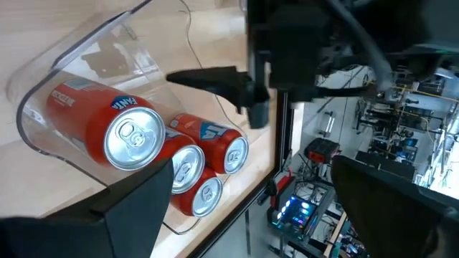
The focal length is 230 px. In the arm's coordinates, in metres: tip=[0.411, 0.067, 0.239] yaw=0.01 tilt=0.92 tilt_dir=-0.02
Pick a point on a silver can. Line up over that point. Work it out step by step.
Silver can: at (136, 131)
Going straight down, the gripper lands at: (98, 110)
Offset right in the picture ≈ 0.020 m
Offset up in the picture ≈ -0.020 m
Picture right, in the arm's axes = (cos(yaw), sin(yaw)) = (cos(0.01), sin(0.01)) = (1.000, 0.010)
Picture up, in the arm's axes = (-sin(yaw), cos(yaw)) = (-0.010, 1.000)
Move = offset right * picture right + offset up * picture up = 0.020 * (1.000, 0.010) + (-0.020) * (-0.010, 1.000) = (0.020, -0.020) m
New position = tip + move = (0.411, 0.067) + (0.020, -0.020) = (0.431, 0.047) m
Length of the move = sqrt(0.020^2 + (-0.020)^2) = 0.028 m
Lined up before the move (within 0.02 m)? 0.028 >= 0.02, so no
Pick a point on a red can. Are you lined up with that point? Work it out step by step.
Red can: at (196, 201)
Going straight down, the gripper lands at: (98, 110)
Offset right in the picture ≈ 0.083 m
Offset up in the picture ≈ -0.135 m
Picture right, in the arm's axes = (cos(yaw), sin(yaw)) = (cos(0.01), sin(0.01)) = (1.000, 0.010)
Picture up, in the arm's axes = (-sin(yaw), cos(yaw)) = (-0.010, 1.000)
Move = offset right * picture right + offset up * picture up = 0.083 * (1.000, 0.010) + (-0.135) * (-0.010, 1.000) = (0.084, -0.134) m
New position = tip + move = (0.411, 0.067) + (0.084, -0.134) = (0.495, -0.067) m
Length of the move = sqrt(0.084^2 + (-0.134)^2) = 0.158 m
Lined up (within 0.02 m)? 0.158 >= 0.02, so no
